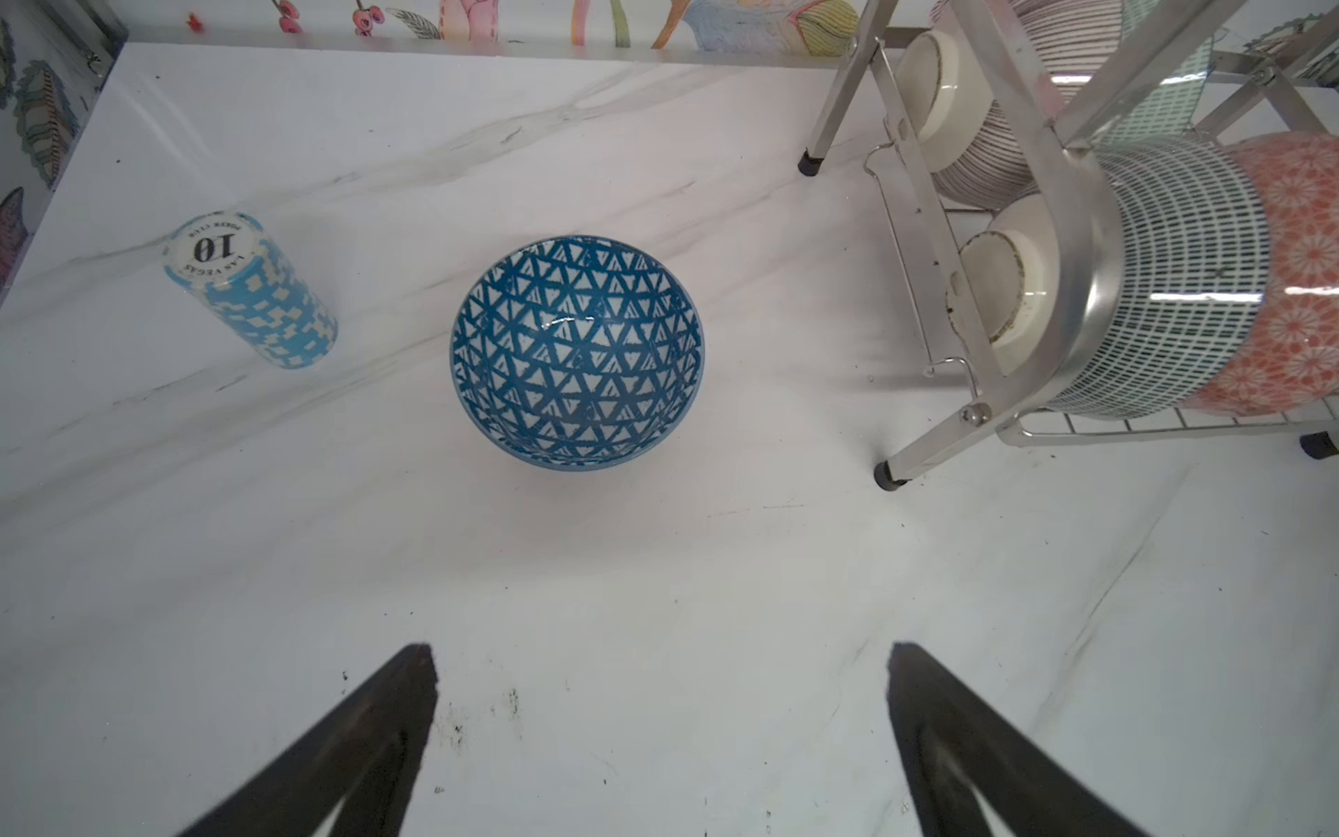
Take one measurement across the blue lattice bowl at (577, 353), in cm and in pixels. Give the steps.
True size ≈ 11.8 cm
Opposite edges: (450, 357), (703, 349)
Size in the image = sqrt((703 - 450)^2 + (357 - 349)^2) = 253 px
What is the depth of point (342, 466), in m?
0.242
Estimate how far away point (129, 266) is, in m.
0.270
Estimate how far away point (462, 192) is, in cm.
31.6
